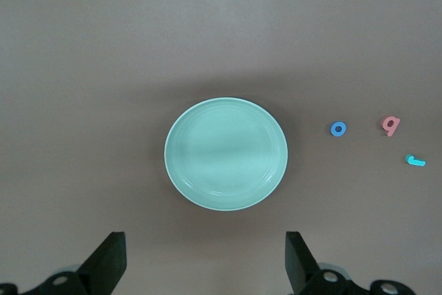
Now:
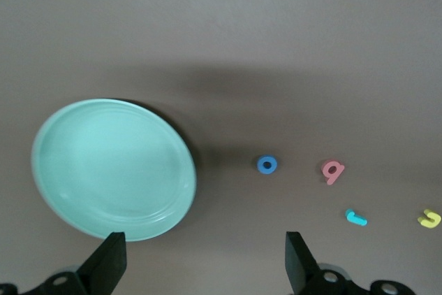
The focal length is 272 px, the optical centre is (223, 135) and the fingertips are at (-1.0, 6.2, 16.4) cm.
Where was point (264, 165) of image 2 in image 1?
[336, 129]
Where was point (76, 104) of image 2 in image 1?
[195, 105]
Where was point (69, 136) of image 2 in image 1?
[186, 133]
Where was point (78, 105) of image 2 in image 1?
[196, 106]
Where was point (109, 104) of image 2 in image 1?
[216, 102]
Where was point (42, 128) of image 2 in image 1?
[170, 129]
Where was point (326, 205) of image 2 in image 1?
[389, 154]
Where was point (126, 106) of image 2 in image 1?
[228, 102]
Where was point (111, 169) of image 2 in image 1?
[218, 154]
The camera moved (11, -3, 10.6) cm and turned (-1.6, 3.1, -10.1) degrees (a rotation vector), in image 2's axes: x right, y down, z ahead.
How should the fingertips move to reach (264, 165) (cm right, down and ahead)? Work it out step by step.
In image 1: (336, 129)
Lens distortion: small
Without the rotation = (336, 129) rotated by (1.6, -3.1, 10.1) degrees = (319, 140)
Parallax in x = 319 − 264 = 55 px
Pixels from centre = 319 − 223 = 96 px
Depth = (focal length × move right − pixels from centre × move ahead) ÷ parallax = (272 × 11 − 96 × 10.6) ÷ 55 = (2992 − 1017.6) ÷ 55 = 1974.4 ÷ 55 = 35.9 cm
Right of the camera = (x − centre x) × depth ÷ focal length = (264 − 223) × 35.9 ÷ 272 = 5.4 cm
Down from the camera = (y − centre y) × depth ÷ focal length = (165 − 135) × 35.9 ÷ 272 = 4.0 cm
From the fingertips = (right, down, depth) − fingertips = (5.4, 4.0, 35.9) − (-1.0, 6.2, 16.4) = (6.4, -2.2, 19.5) cm
Between the fingers? no
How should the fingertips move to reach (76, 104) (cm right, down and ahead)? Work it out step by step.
In image 1: (195, 105)
Lens distortion: small
Without the rotation = (195, 105) rotated by (1.6, -3.1, 10.1) degrees = (186, 91)
Parallax in x = 186 − 76 = 110 px
Pixels from centre = 186 − 223 = -37 px
Depth = (focal length × move right − pixels from centre × move ahead) ÷ parallax = (272 × 11 − (-37) × 10.6) ÷ 110 = (2992 − (-392.2)) ÷ 110 = 3384.2 ÷ 110 = 30.8 cm
Right of the camera ≈ -16.9 cm
Down from the camera ≈ -3.5 cm
From the fingertips = (right, down, depth) − fingertips = (-16.9, -3.5, 30.8) − (-1.0, 6.2, 16.4) = (-15.9, -9.7, 14.4) cm
Between the fingers? no
